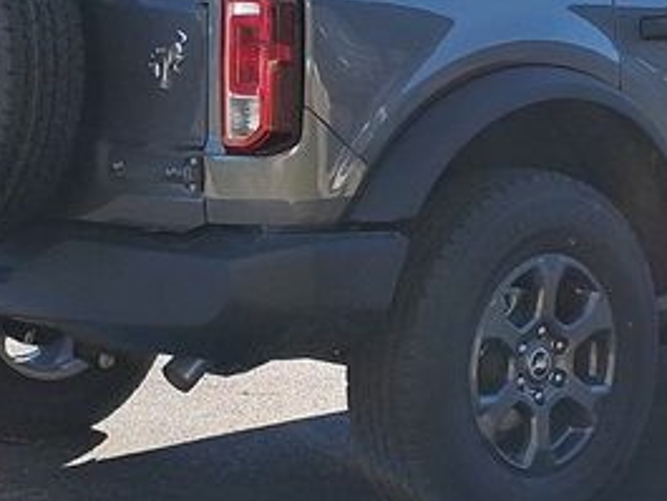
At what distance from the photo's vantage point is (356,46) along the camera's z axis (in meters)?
4.34

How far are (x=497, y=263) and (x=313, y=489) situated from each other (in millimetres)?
1076

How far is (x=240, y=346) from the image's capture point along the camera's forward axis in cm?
437

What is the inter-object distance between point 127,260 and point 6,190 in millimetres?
288

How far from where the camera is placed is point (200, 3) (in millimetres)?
4317

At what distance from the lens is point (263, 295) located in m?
4.30

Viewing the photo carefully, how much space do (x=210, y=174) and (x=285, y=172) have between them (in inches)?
6.5

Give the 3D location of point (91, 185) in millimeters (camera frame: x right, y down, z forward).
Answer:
(-517, -142, 4514)

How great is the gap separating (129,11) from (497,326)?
43.6 inches

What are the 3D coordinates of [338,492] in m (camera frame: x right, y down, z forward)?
(0.02, 0.62, 5.41)

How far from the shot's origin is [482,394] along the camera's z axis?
15.7 feet

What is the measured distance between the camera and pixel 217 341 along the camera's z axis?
14.2ft

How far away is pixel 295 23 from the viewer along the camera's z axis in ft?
14.0

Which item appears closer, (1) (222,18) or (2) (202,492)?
(1) (222,18)

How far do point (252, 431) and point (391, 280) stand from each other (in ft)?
5.52

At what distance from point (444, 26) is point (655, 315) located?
100 centimetres

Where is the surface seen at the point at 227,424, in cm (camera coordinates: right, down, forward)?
(-30, 50, 612)

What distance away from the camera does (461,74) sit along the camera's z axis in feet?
14.9

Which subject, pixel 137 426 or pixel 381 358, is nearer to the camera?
pixel 381 358

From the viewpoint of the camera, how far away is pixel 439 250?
181 inches
